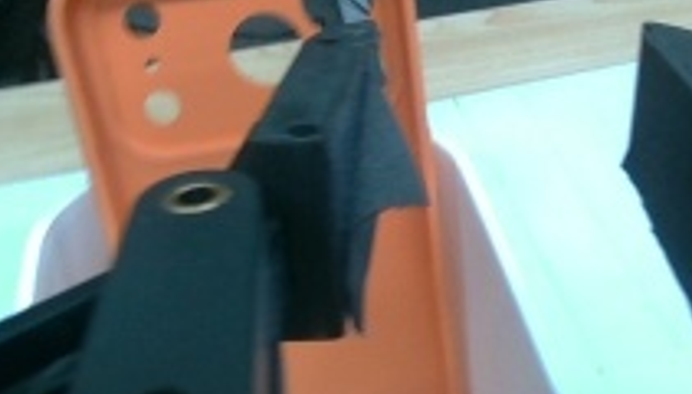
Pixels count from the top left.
Q1. Depth check: is the spot at (x=516, y=211) in front of the orange phone case at (x=185, y=129) from the camera's point of view? Answer yes or no.
A1. no

Q2. Estimate depth: the spot at (x=575, y=290). Report lengths in m.
A2. 0.253

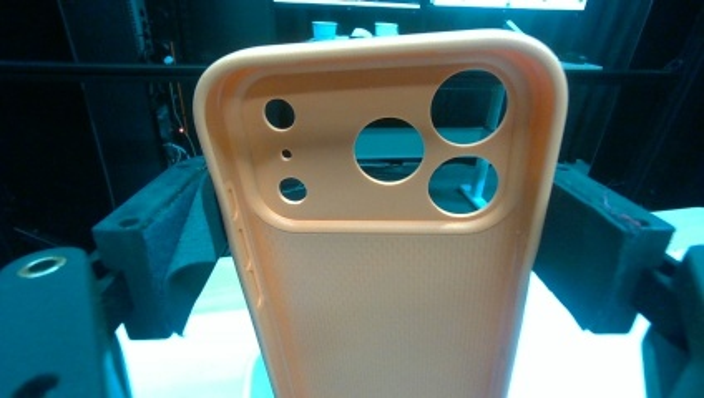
Q3. Depth check: is the spot at (x=244, y=337) in front of the spot at (x=585, y=214) from the camera's point of view? Answer yes or no.
A3. no

Q4. Estimate depth: the orange phone case at (x=382, y=249). Report lengths in m.
A4. 0.090

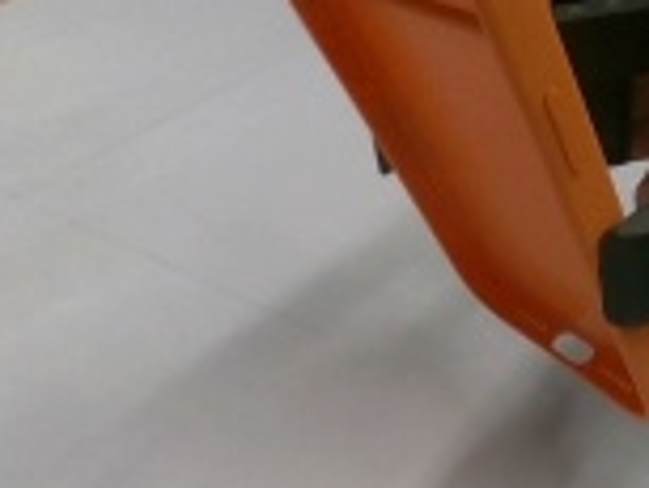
Q5. Depth check: is the spot at (x=201, y=409) in front of the case at (x=455, y=65) from the camera's point of view? Answer yes or no.
A5. no

Q6. Estimate depth: the spot at (x=337, y=171). Report lengths in m.
A6. 0.395

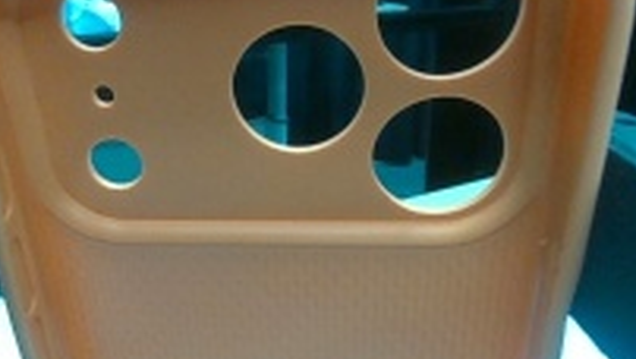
Q7. Estimate depth: the spot at (x=584, y=83). Report lengths in m.
A7. 0.080

